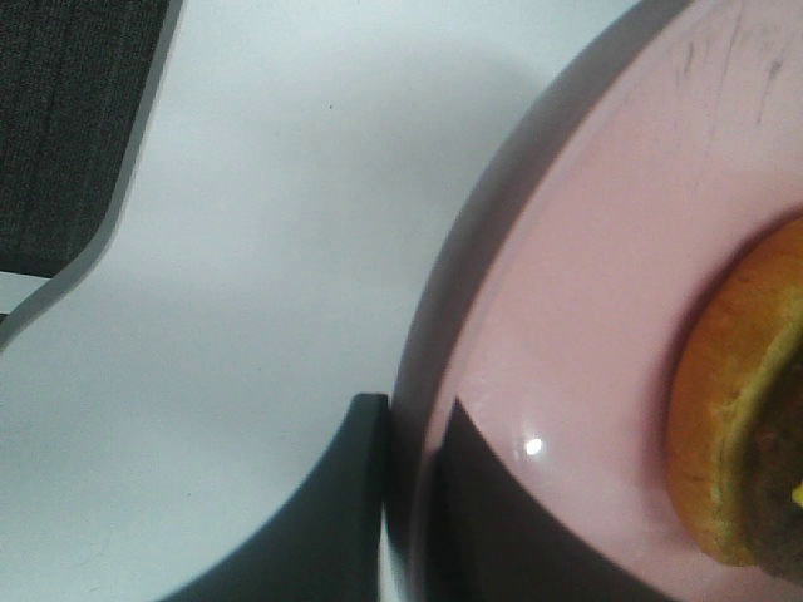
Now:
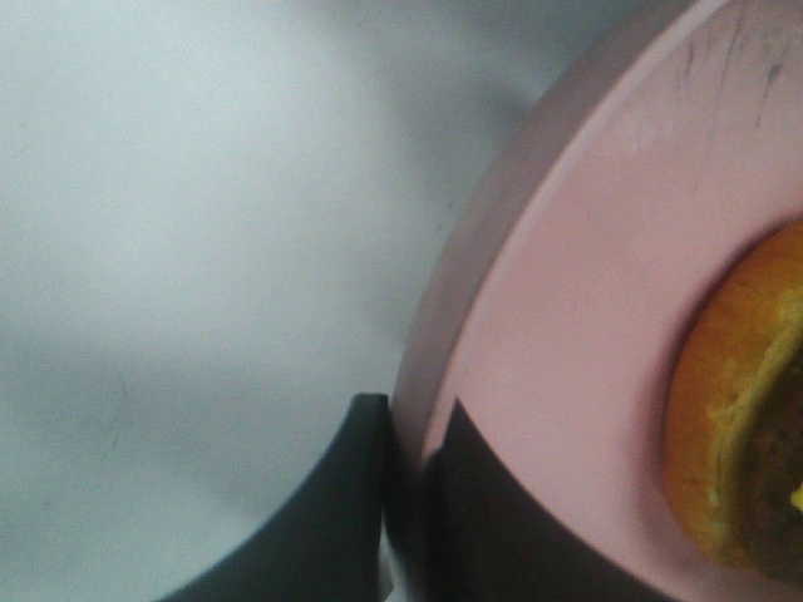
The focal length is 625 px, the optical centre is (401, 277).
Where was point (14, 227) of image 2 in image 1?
[408, 168]
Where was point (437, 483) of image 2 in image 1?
on the gripper
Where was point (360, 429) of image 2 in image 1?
on the gripper
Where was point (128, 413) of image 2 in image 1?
hidden
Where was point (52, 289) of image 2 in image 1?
[433, 201]
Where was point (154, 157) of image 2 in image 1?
[474, 86]
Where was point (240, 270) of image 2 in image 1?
hidden
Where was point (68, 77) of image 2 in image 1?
[420, 50]
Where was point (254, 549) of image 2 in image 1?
on the gripper
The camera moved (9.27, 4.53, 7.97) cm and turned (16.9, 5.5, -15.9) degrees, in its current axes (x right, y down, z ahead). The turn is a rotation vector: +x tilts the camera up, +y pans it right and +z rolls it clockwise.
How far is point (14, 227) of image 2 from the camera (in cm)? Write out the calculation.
In image 1: (408, 168)
Lens distortion: small
With the camera's turn undone = (408, 168) rotated by (-16.9, -5.5, 15.9) degrees = (352, 349)
Disparity in x = 352 − 14 = 338 px
Pixels from centre = 352 − 401 = -49 px
Depth = (focal length × move right − pixels from centre × move ahead) / disparity = (625 × 9.27 − (-49) × 7.97) / 338 = (5793.75 − (-390.53)) / 338 = 6184.28 / 338 = 18.3 cm
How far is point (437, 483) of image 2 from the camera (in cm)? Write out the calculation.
In image 1: it moves with the camera, so can't triangulate
Depth by eye ≈ 9.0 cm
